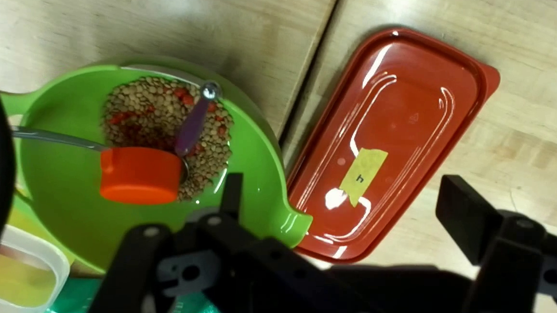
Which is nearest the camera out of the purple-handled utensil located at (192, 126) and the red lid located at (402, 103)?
It's the purple-handled utensil.
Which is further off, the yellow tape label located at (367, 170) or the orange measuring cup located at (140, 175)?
The yellow tape label is further away.
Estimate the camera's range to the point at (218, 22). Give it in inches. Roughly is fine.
Somewhere near 11 in.
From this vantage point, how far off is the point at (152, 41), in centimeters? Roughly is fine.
I'd say 28 cm.
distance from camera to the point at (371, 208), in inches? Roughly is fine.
14 in, roughly.
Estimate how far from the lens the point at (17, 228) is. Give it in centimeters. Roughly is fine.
The point at (17, 228) sits about 32 cm away.
